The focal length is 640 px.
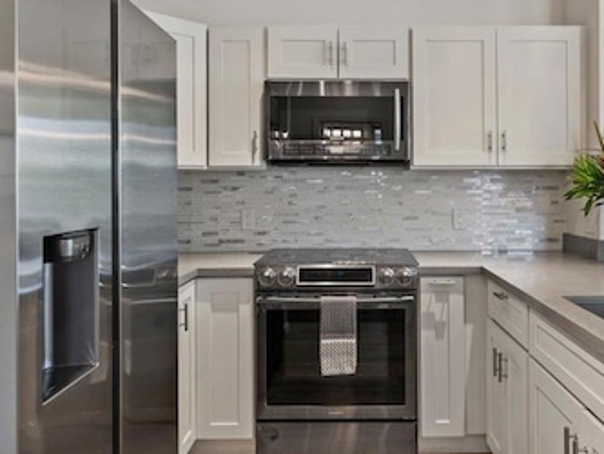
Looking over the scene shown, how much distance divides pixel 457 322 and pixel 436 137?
930mm

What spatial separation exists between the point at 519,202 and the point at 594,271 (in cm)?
88

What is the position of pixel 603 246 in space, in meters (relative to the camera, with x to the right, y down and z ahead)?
(1.45, 0.09, 2.96)

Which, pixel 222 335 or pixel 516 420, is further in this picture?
pixel 222 335

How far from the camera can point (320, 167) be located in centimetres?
351

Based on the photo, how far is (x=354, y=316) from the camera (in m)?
2.91

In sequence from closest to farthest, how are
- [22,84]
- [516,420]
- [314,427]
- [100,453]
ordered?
1. [22,84]
2. [100,453]
3. [516,420]
4. [314,427]

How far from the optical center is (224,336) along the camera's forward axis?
9.99ft

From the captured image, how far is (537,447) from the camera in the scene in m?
2.11

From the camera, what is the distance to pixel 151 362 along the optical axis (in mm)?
1903

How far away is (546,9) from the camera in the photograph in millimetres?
3336

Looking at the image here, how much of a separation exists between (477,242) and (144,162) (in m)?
2.21

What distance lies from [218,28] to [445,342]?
192cm

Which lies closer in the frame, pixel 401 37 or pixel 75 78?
pixel 75 78

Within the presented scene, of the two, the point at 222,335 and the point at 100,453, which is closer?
the point at 100,453

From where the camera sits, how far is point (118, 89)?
161cm

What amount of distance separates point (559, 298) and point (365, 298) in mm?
1061

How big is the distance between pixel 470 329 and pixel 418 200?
2.74 ft

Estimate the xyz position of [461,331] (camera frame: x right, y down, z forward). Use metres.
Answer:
(0.75, 0.48, 2.96)

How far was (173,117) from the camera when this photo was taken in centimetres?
207

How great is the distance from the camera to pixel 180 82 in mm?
3154

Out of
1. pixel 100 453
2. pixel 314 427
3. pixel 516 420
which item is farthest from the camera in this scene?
pixel 314 427

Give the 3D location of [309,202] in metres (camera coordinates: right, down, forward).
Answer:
(0.05, -0.14, 3.53)
